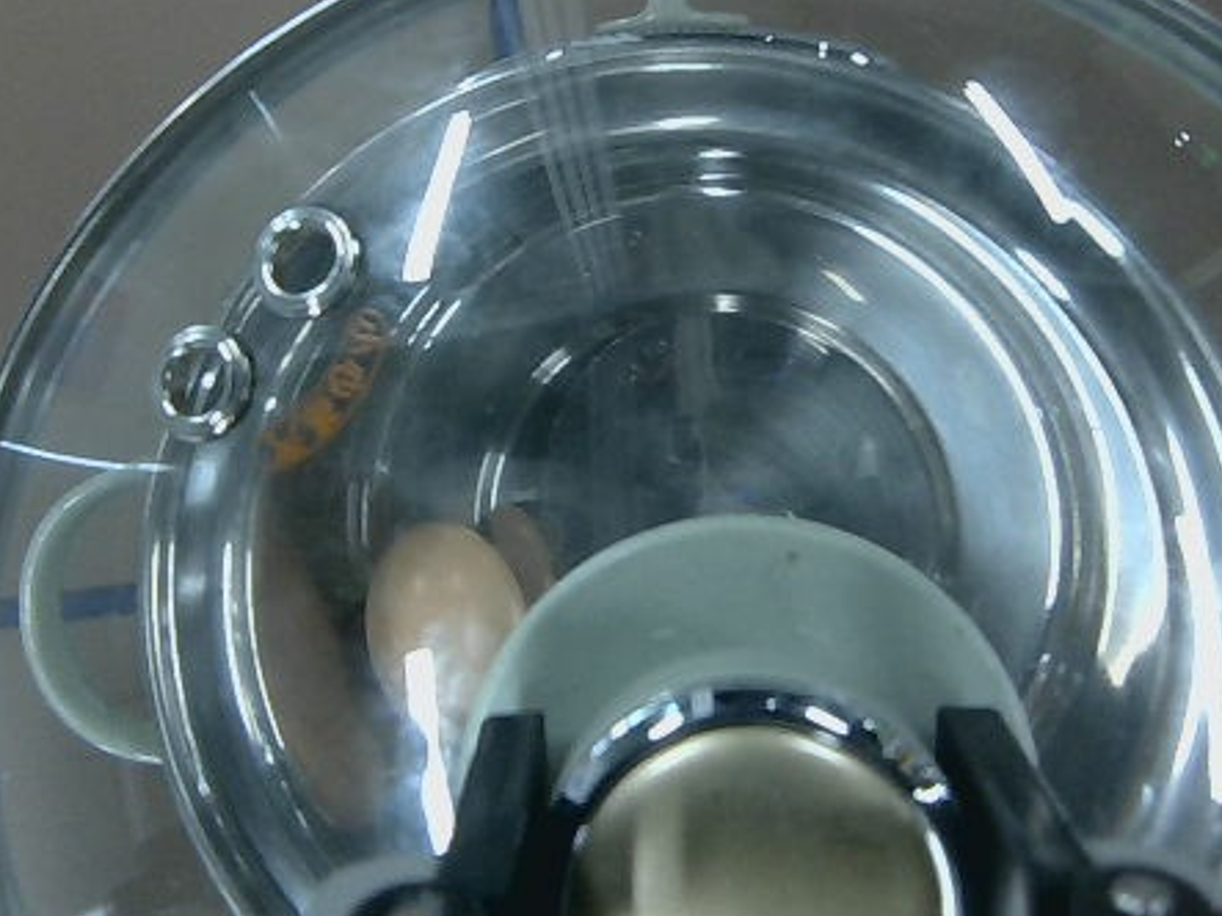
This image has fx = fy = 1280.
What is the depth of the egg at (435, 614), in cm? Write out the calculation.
Physical size ≈ 3.9 cm
Endpoints: (392, 698), (478, 535)
Size in pixels = sqrt((478 - 392)^2 + (698 - 535)^2) = 184 px
Depth = focal length * physical size / size in pixels = 1280 * 3.9 / 184 = 27.1 cm
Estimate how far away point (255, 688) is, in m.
0.25
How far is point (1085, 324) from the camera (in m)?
0.25
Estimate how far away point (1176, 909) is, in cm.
10.7
